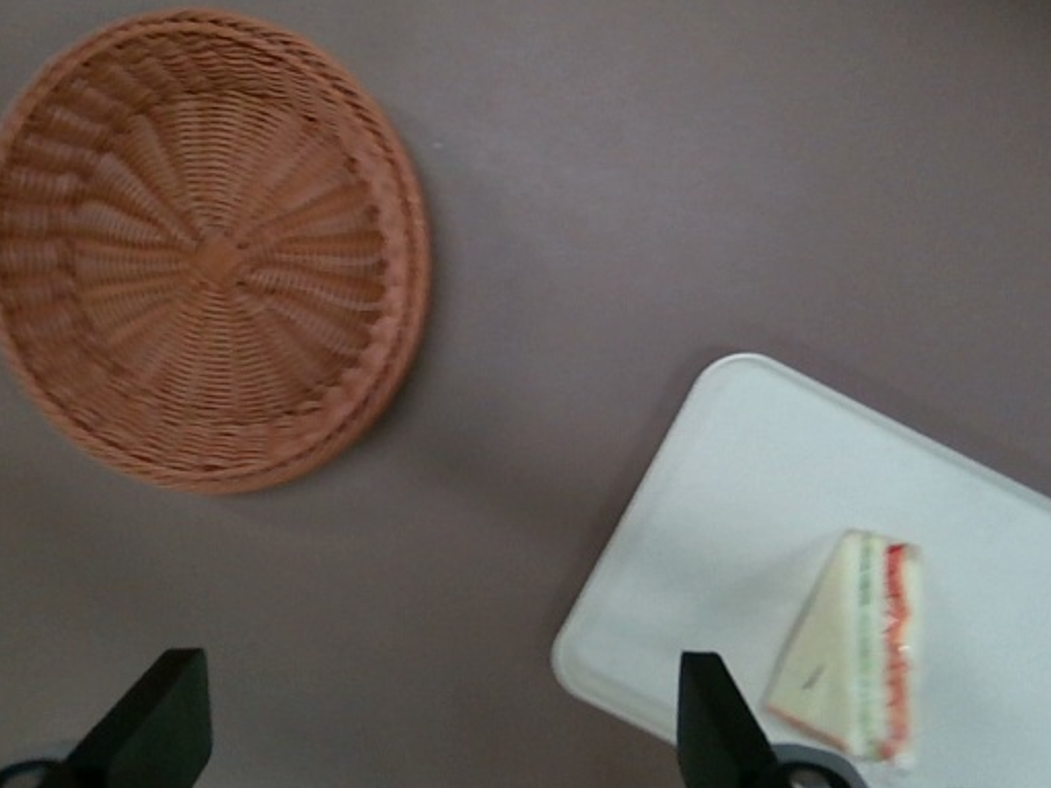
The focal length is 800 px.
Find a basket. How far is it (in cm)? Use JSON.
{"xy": [206, 249], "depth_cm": 52.8}
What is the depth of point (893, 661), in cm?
50.3
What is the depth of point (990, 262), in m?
0.502
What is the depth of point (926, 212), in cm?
50.1
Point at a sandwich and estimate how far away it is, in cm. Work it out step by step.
Location: (854, 651)
Edge pixels: (828, 744), (907, 545)
Span in pixels = √((907 − 828)² + (744 − 545)²) = 214 px
True span ≈ 14.3 cm
Depth = focal length × true span ÷ span in pixels = 800 × 14.3 ÷ 214 = 53.5 cm
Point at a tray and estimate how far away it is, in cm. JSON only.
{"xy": [731, 519], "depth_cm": 53.8}
